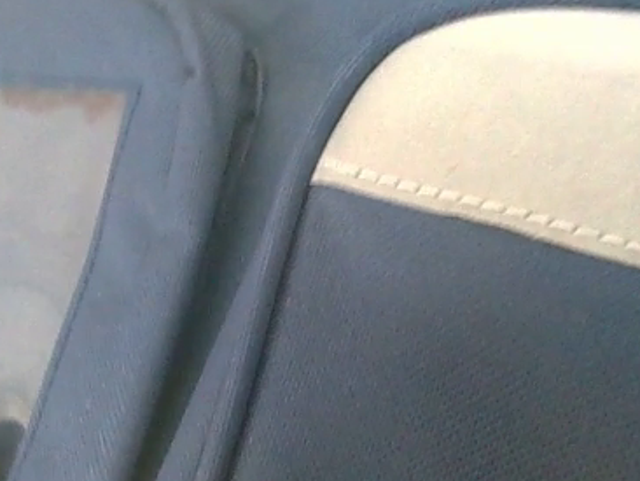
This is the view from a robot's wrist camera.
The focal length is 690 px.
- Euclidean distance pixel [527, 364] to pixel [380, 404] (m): 0.027
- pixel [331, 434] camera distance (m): 0.121
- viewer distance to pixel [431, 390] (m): 0.116
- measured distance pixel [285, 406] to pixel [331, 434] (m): 0.011
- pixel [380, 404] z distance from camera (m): 0.119
